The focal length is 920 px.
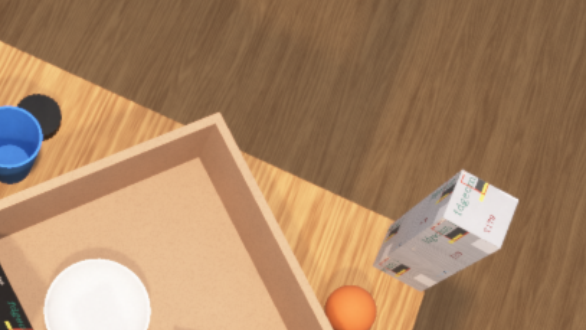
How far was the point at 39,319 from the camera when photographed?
43.32 inches

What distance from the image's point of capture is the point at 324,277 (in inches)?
48.24

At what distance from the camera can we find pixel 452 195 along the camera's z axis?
1.06 metres

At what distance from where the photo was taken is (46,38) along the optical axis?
216.8 centimetres

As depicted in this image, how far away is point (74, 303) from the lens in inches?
43.89

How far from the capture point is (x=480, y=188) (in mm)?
1074

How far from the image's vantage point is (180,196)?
1.21 m

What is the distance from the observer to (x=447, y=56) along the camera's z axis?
245.6cm

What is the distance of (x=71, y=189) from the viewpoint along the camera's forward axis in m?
1.08
